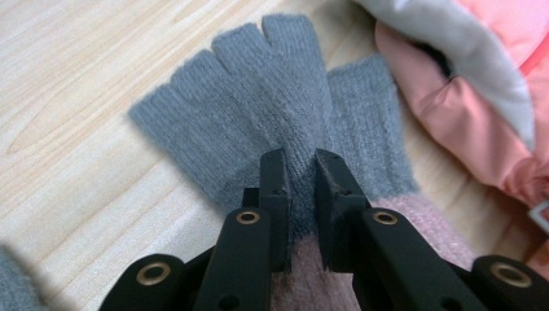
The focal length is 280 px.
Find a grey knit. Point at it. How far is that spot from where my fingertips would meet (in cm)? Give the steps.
Where the fingertips would meet: at (300, 171), depth ≈ 11.2 cm
Grey knit: at (238, 103), depth ≈ 11.3 cm
Forward = object depth − fingertip depth = 11.3 − 11.2 = 0.1 cm
Right of the fingertips ≈ -2.4 cm
Down from the fingertips ≈ -2.8 cm
Total distance = √(forward² + right² + down²) = √(0.1² + (-2.4)² + (-2.8)²) = 3.7 cm
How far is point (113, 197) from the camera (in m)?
0.115
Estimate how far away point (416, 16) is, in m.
0.102
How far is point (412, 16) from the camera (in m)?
0.103
